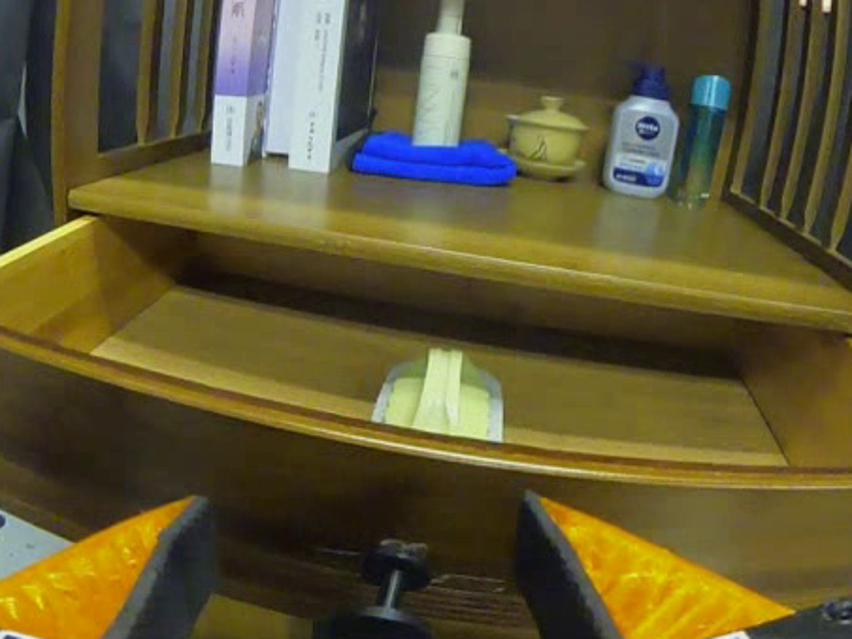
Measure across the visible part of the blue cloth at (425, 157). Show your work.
Real size ~ 13.2 cm
Edges: (355, 152), (515, 165)
Size in pixels = sqrt((515 - 355)**2 + (165 - 152)**2) = 161 px
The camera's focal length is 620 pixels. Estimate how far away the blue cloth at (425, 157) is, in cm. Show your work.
Distance = focal length * real size / size in pixels = 620 * 13.2 / 161 = 50.8 cm
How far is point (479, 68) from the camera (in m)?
0.61
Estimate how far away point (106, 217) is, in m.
0.38
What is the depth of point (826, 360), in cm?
30.6
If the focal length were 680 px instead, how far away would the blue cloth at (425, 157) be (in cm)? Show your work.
Distance = focal length * real size / size in pixels = 680 * 13.2 / 161 = 55.8 cm
